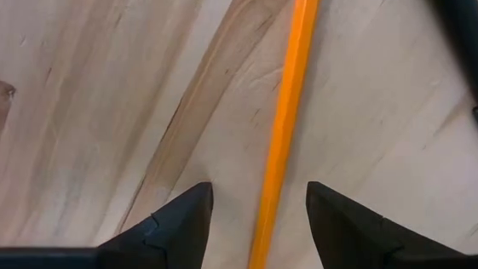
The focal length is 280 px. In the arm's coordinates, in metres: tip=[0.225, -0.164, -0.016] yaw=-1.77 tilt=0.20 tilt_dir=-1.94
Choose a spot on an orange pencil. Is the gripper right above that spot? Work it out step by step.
Orange pencil: at (302, 10)
Spot straight below the gripper: (260, 196)
Gap right in the picture ≈ 0.005 m
Gap up in the picture ≈ 0.065 m
Picture right, in the arm's axes = (cos(yaw), sin(yaw)) = (cos(-1.77), sin(-1.77)) = (-0.198, -0.980)
Picture up, in the arm's axes = (-sin(yaw), cos(yaw)) = (0.980, -0.198)
Move = gap right × picture right + gap up × picture up = 0.005 × (-0.198, -0.980) + 0.065 × (0.980, -0.198) = (0.063, -0.018) m
New position = tip + move = (0.225, -0.164) + (0.063, -0.018) = (0.288, -0.182) m
Distance to move = √(0.063² + (-0.018)²) = 0.066 m
Lined up (within 0.02 m)? 0.066 ≥ 0.02, so no
